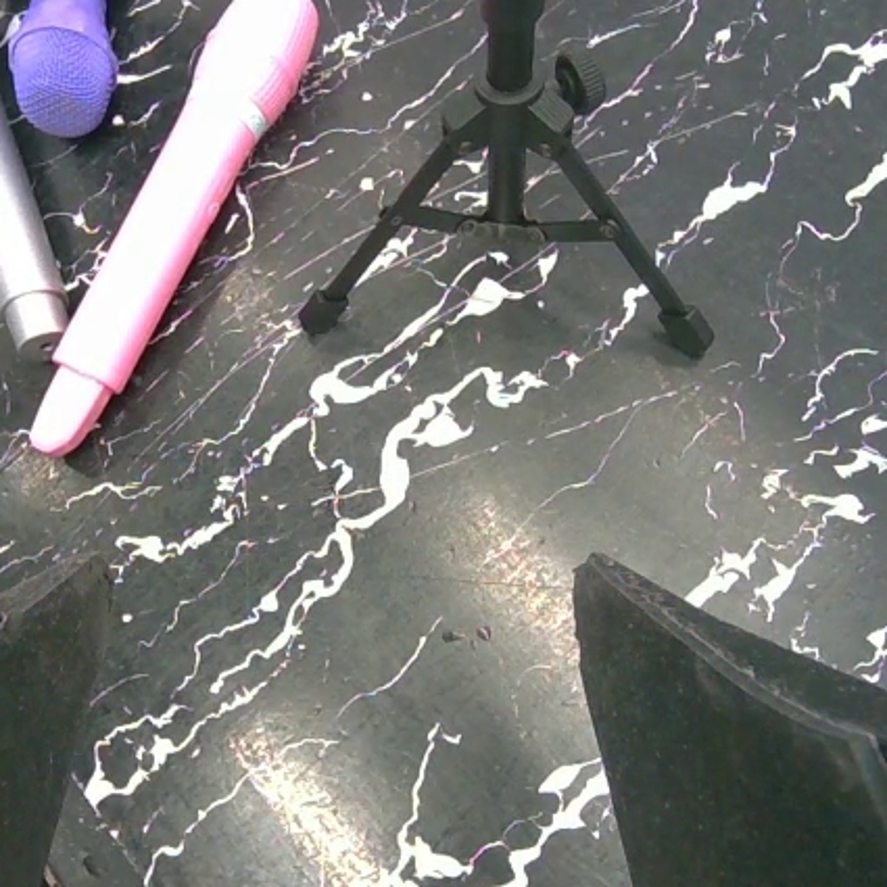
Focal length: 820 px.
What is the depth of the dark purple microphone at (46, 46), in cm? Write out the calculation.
Physical span ≈ 4.5 cm
Endpoints: (9, 46), (109, 46)
Span in the image = 109 - 9 = 100 px
Depth = focal length × physical span / span in the image = 820 × 4.5 / 100 = 36.9 cm
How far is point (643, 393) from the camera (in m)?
0.325
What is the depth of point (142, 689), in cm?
32.4
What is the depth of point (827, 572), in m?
0.294
